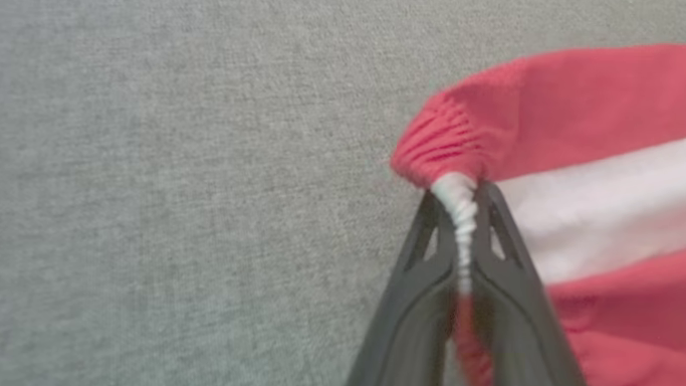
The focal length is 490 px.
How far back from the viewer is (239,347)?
11.3cm

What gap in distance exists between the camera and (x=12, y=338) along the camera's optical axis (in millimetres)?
114

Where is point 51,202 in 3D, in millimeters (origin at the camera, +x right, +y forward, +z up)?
(-67, 134, -2)

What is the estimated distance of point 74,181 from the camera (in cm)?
13.8

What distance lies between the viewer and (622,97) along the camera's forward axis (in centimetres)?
12.1

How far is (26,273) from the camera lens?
0.12 meters

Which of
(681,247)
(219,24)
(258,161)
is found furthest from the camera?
(219,24)

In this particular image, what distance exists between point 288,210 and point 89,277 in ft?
0.14

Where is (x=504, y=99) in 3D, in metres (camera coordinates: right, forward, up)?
(0.039, 0.113, 0.023)

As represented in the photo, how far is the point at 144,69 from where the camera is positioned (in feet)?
0.54

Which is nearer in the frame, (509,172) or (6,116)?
(509,172)

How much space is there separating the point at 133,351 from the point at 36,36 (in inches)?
4.50

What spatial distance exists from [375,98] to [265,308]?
0.08m

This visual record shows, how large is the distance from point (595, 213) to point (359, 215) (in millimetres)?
60

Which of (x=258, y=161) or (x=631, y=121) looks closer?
(x=631, y=121)

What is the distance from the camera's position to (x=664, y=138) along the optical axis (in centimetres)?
12.0

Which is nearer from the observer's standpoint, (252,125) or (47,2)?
(252,125)

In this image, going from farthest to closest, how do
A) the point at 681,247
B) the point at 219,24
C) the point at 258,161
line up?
the point at 219,24 > the point at 258,161 > the point at 681,247

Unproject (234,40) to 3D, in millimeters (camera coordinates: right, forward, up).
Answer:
(-36, 177, 52)

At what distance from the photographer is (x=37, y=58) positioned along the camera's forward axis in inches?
6.55

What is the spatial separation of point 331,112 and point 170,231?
57mm

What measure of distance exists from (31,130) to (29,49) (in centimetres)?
3.7

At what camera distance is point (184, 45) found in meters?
0.17
